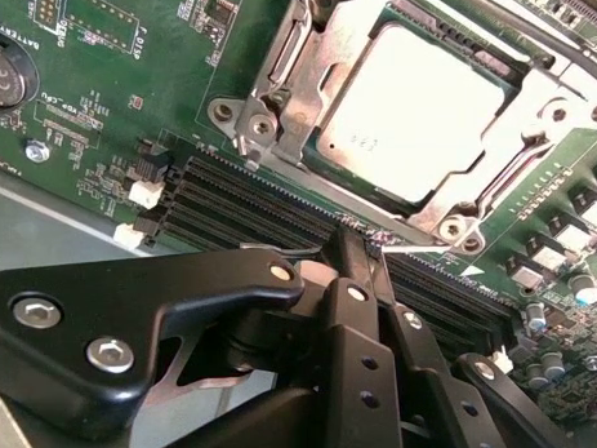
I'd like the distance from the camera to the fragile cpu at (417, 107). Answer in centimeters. 14.0 centimeters or so.
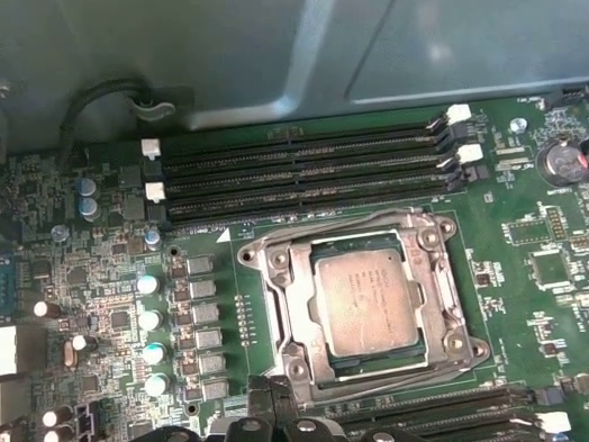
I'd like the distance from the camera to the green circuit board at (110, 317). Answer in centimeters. 19.0 centimeters or so.
